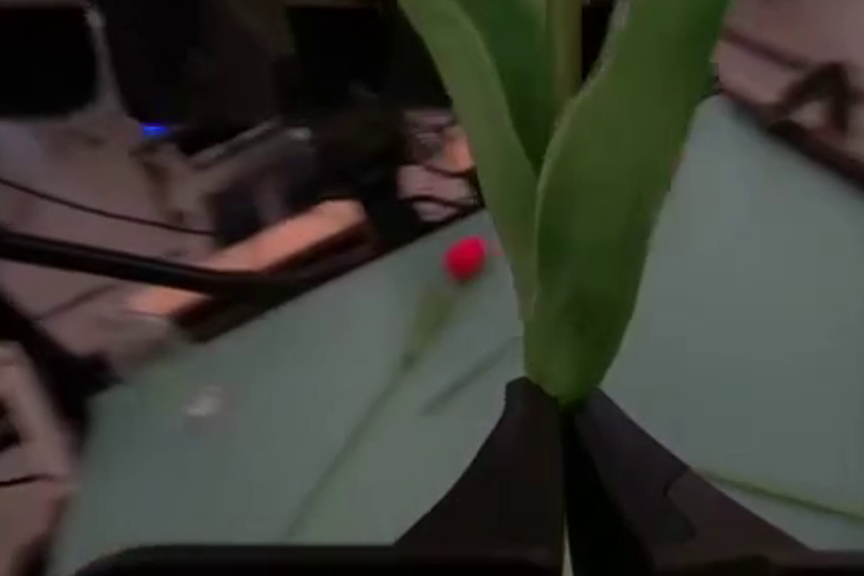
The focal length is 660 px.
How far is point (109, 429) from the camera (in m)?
0.61
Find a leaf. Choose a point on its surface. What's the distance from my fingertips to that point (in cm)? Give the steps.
Where the fingertips would meet: pixel (562, 411), depth ≈ 10.9 cm
Leaf: pixel (625, 121), depth ≈ 8.4 cm
Ahead = object depth - fingertip depth = 8.4 - 10.9 = -2.5 cm
Right of the fingertips ≈ 0.6 cm
Down from the fingertips ≈ -4.1 cm
Distance = sqrt(ahead^2 + right^2 + down^2) = sqrt((-2.5)^2 + 0.6^2 + (-4.1)^2) = 4.8 cm
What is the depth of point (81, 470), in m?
0.59
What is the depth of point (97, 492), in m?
0.56
